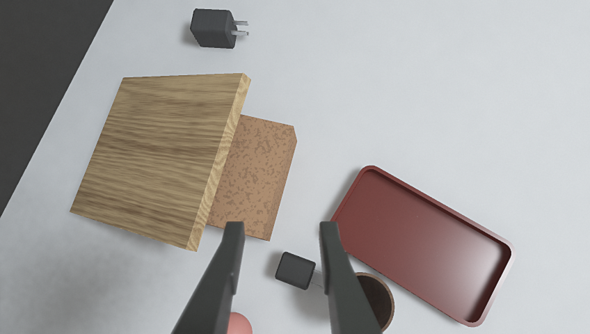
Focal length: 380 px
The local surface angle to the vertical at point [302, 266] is 89°.
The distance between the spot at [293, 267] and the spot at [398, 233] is 112 mm.
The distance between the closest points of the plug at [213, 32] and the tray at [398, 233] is 203 mm.
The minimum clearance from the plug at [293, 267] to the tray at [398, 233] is 26 mm.
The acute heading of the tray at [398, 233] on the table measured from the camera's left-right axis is 32°.
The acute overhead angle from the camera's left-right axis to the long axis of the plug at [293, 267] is 20°.
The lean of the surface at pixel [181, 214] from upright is 65°.
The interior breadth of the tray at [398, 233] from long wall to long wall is 82 mm.
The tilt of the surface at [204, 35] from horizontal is 89°.
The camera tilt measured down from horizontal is 75°.
